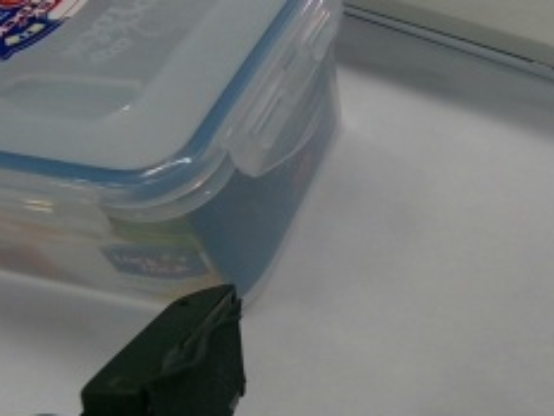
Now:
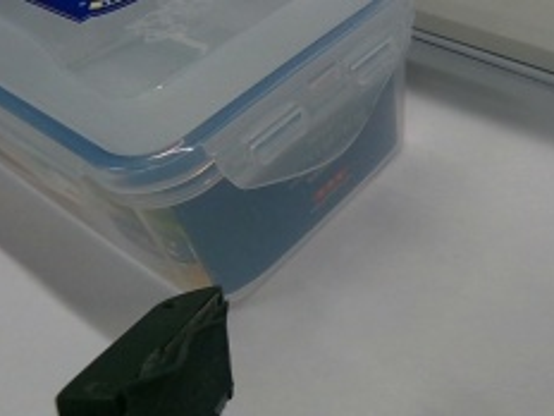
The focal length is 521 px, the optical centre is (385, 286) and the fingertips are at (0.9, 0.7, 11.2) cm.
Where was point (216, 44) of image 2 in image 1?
[169, 50]
